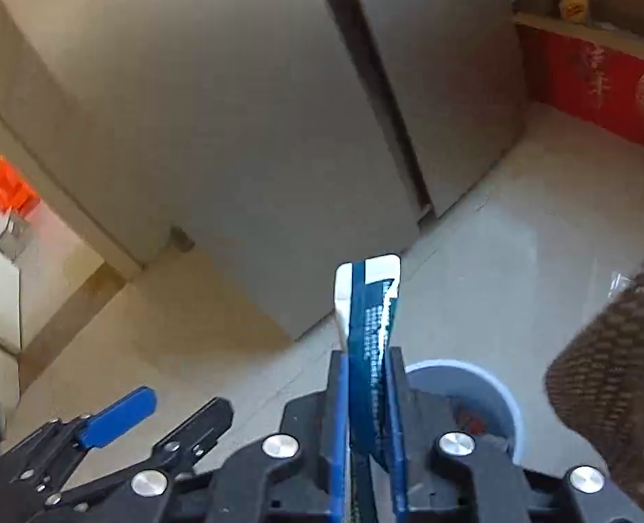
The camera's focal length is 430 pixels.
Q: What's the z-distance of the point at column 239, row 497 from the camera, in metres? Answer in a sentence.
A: Seen from the camera, the point at column 239, row 497 lies at a depth of 0.063 metres.
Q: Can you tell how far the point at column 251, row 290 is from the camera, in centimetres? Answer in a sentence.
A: The z-distance from the camera to the point at column 251, row 290 is 86.8 centimetres.
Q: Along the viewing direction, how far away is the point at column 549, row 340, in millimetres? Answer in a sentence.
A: Relative to the camera, the point at column 549, row 340 sits at a depth of 794 millimetres.
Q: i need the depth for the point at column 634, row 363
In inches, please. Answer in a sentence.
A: The z-distance from the camera to the point at column 634, row 363 is 5.0 inches.
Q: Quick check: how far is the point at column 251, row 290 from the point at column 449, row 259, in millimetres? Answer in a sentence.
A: The point at column 251, row 290 and the point at column 449, row 259 are 486 millimetres apart.
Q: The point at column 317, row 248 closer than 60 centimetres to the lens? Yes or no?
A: No
